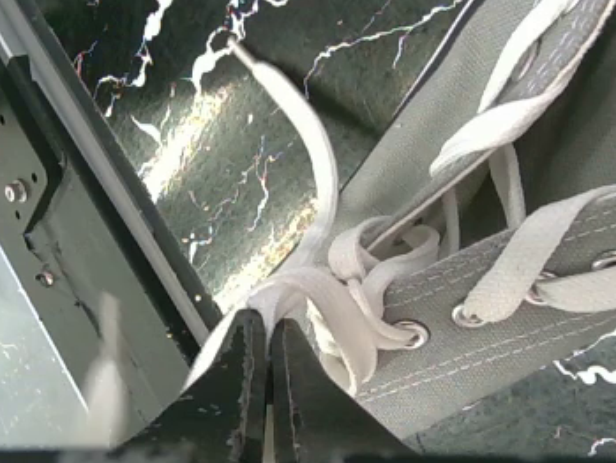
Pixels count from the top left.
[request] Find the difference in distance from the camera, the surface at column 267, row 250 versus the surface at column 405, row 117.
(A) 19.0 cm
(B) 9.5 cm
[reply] B
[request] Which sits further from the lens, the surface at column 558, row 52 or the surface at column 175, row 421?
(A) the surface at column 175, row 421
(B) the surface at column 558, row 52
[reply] B
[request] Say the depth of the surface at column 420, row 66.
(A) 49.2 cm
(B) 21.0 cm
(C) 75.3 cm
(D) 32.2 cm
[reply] B
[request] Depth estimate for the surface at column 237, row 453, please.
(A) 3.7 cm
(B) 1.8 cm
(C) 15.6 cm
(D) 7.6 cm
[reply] D
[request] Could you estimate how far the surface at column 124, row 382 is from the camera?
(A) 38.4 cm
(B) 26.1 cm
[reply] A
